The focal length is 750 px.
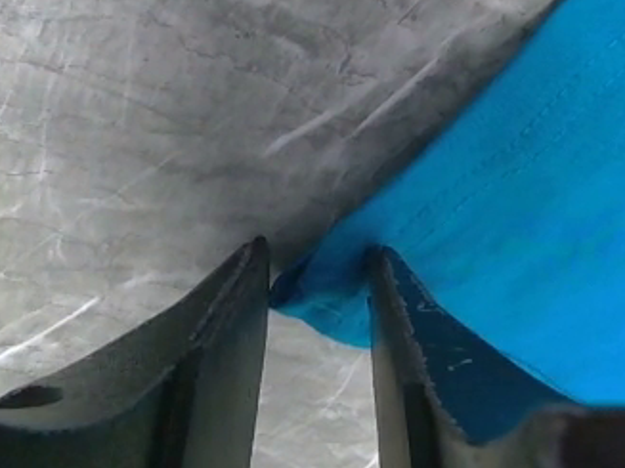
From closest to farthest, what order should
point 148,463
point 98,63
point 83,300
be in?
point 148,463
point 98,63
point 83,300

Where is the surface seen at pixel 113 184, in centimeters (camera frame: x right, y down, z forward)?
(-3.6, -0.9, 13.7)

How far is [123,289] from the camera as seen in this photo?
155 millimetres

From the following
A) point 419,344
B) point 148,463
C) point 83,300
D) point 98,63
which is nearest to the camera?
point 148,463

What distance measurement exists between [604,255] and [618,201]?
15 mm

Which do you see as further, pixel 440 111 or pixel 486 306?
pixel 486 306

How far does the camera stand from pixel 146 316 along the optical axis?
0.527 ft

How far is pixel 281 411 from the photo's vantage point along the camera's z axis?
0.618 feet

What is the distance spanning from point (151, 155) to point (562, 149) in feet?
0.253

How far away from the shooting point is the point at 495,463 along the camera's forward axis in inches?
1.67

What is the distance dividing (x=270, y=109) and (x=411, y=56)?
2.6cm

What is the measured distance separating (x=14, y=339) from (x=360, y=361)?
76mm

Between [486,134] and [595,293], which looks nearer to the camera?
[486,134]

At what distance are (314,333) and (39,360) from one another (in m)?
0.059

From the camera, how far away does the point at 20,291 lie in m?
0.152

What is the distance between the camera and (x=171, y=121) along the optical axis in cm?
12.9

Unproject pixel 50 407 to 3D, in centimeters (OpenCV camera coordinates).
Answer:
(-2.4, 1.6, 7.1)

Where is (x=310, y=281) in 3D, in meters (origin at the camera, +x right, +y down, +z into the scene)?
(0.000, 0.009, 0.153)

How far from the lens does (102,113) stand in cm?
12.7

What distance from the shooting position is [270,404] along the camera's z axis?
0.610 ft

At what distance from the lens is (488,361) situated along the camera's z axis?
0.088m
